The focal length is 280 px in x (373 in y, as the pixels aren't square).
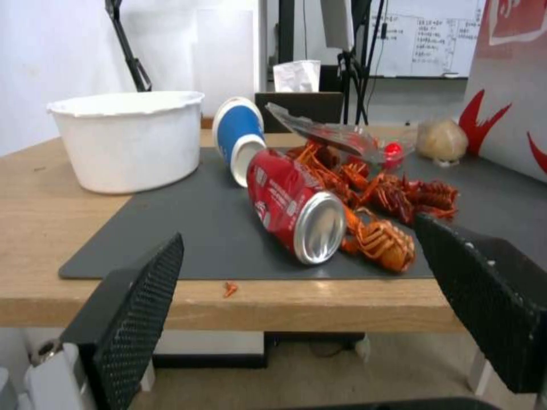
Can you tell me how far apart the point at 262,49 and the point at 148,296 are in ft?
2.72

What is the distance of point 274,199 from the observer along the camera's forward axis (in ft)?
0.97

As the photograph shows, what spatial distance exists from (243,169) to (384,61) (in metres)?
2.55

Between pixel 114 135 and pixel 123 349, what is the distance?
1.133 feet

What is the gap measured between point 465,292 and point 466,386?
4.399 feet

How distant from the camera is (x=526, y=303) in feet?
0.21

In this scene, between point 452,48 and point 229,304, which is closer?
point 229,304

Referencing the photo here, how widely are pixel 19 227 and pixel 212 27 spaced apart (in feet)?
1.86

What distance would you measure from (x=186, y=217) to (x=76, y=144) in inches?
7.08

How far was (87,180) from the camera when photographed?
0.40 meters

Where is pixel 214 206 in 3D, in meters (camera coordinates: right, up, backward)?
(-0.077, 0.001, -0.369)

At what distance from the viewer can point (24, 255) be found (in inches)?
11.04

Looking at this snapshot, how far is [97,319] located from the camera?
72mm

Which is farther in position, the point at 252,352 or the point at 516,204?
the point at 252,352

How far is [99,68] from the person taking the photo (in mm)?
793

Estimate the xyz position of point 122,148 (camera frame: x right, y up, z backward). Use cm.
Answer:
(-20.1, 6.0, -37.0)

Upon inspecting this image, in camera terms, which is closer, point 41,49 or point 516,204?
point 516,204

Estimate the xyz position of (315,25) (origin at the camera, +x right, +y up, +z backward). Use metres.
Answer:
(0.387, 1.223, -2.455)

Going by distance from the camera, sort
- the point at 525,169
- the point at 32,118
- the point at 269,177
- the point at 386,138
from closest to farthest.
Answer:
the point at 269,177, the point at 525,169, the point at 386,138, the point at 32,118

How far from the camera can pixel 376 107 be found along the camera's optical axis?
2826mm

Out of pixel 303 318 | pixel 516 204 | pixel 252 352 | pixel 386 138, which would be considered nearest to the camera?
pixel 303 318

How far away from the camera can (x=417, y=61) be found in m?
2.51

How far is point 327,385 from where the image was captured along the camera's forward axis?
1.10 metres
